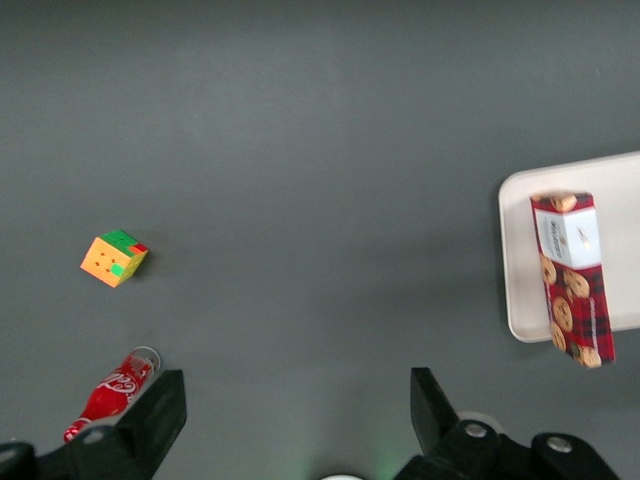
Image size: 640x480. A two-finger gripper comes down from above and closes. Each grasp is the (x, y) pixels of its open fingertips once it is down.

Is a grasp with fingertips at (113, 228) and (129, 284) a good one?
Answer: Yes

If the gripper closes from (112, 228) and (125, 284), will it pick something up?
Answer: Yes

